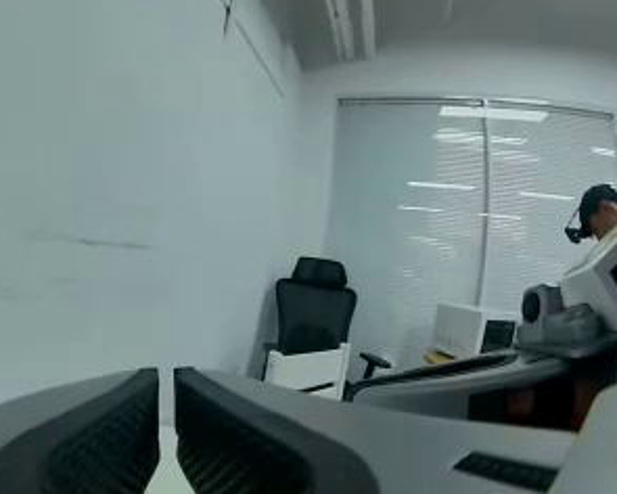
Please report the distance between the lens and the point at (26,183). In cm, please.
Roughly 42.5cm.

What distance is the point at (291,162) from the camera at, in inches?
Roughly 90.5in.

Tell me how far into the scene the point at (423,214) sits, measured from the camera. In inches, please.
Roughly 91.4in.

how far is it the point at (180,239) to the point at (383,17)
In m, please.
Roughly 2.544m.

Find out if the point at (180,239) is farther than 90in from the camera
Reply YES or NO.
NO.

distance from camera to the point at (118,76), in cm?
Roughly 62.0cm.

